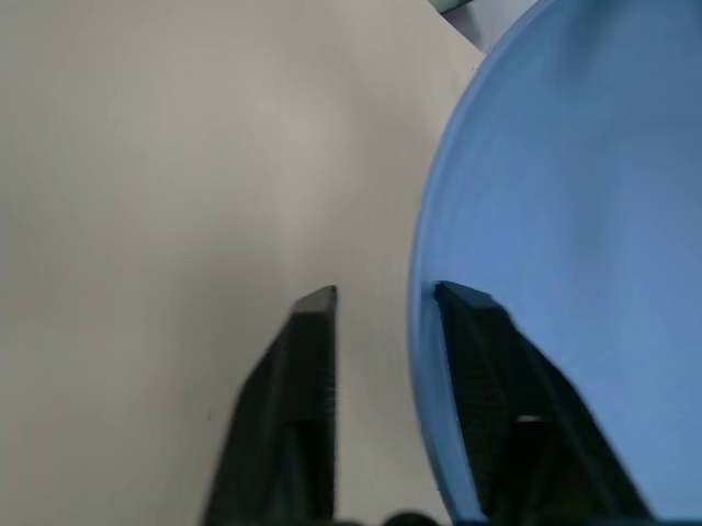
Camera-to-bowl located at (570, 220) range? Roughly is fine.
12 cm.
